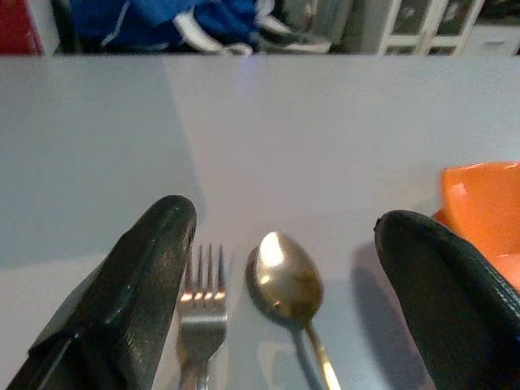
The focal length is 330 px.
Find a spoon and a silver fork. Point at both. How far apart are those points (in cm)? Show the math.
Spoon: at (286, 278), depth ≈ 20.9 cm
Silver fork: at (203, 302), depth ≈ 18.9 cm
Offset across the image ≈ 5.0 cm
Depth offset = 20.9 - 18.9 = 2.0 cm
Distance = √(offset across the image² + depth offset²) = √(5.0² + 2.0²) = 5.4 cm
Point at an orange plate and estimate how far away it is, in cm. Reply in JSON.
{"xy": [481, 192], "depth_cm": 22.7}
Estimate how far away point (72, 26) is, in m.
0.606
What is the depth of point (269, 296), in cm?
20.0
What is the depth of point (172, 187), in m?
0.287
